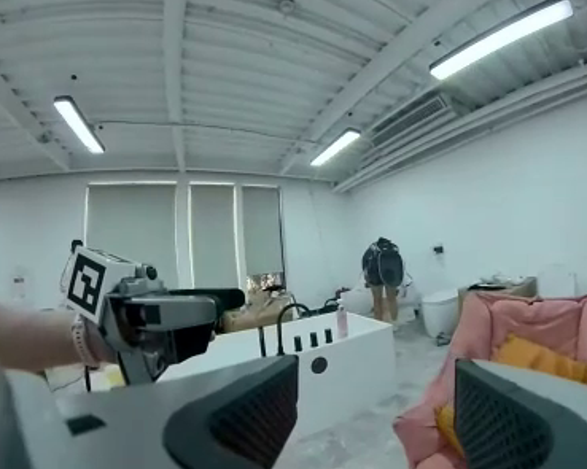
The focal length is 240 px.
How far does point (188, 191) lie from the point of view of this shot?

Point (188, 191) sits about 441.2 cm away.

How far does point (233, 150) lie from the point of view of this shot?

Point (233, 150) sits about 395.1 cm away.

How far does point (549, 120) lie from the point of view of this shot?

Point (549, 120) sits about 145.7 cm away.

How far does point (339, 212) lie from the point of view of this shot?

Point (339, 212) sits about 508.5 cm away.

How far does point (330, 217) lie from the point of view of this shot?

Point (330, 217) sits about 502.5 cm away.

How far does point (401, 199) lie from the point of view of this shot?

Point (401, 199) sits about 375.7 cm away.

